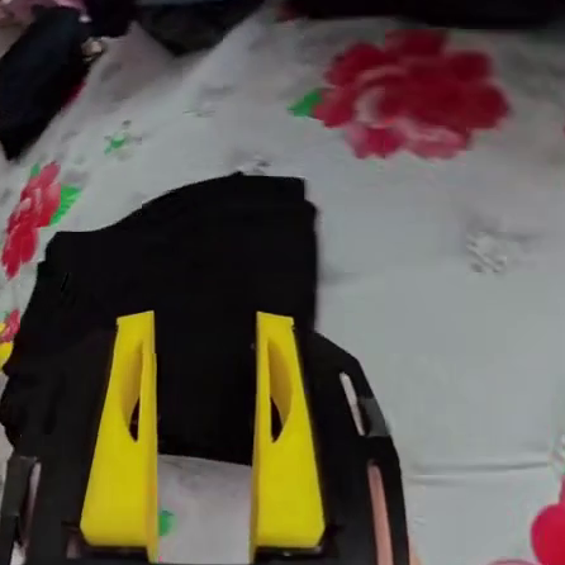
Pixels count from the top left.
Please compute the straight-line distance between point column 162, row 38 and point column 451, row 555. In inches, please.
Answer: My estimate is 23.7 in.
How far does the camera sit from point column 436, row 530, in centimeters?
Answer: Point column 436, row 530 sits about 17.1 cm away.
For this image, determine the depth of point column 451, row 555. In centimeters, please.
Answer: 16.1 cm or so.
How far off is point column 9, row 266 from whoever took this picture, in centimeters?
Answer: 49.8 cm.
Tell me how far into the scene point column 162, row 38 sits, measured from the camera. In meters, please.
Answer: Looks like 0.414 m.
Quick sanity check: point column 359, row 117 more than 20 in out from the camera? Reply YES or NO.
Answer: NO
